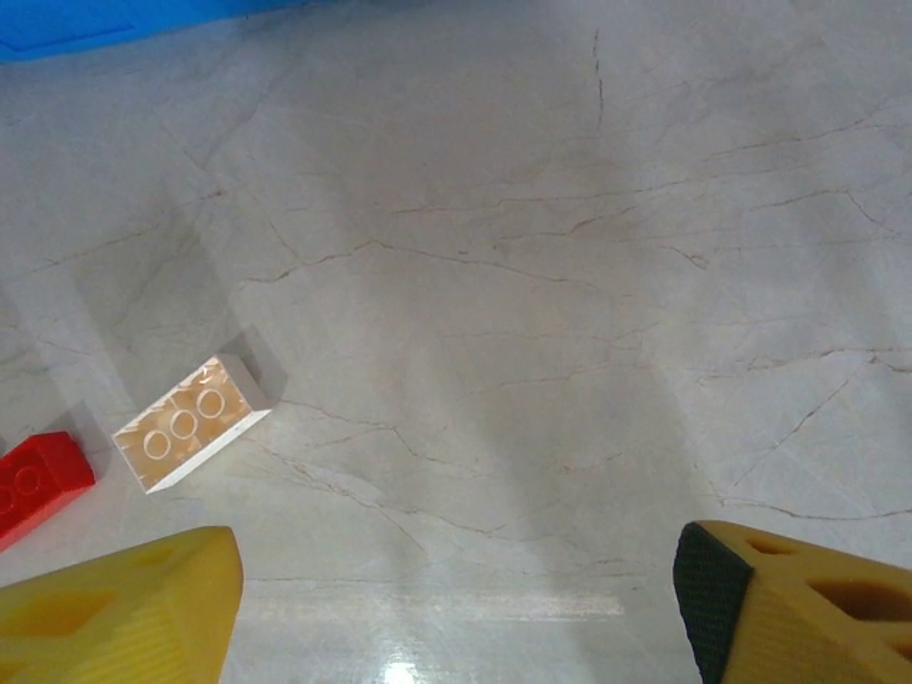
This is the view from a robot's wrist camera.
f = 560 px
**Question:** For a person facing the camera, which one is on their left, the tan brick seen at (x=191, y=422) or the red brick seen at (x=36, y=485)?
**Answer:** the tan brick

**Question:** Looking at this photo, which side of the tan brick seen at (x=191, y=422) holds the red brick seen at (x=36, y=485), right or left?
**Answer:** left

